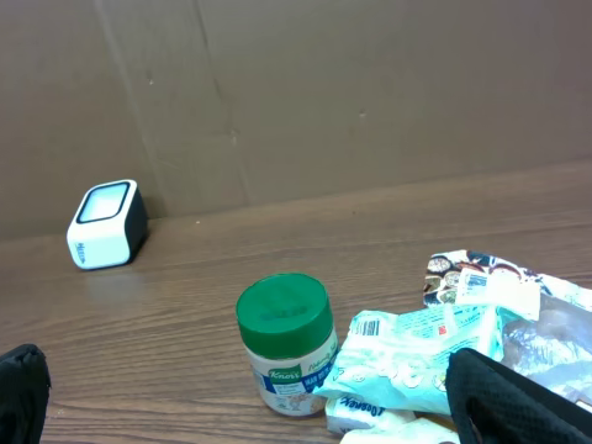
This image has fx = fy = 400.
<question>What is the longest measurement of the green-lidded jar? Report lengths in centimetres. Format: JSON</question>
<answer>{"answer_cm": 9.8}</answer>
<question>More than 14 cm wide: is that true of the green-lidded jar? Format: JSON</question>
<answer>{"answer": false}</answer>
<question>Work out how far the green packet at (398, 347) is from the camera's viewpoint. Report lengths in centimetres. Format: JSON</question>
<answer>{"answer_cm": 25.5}</answer>
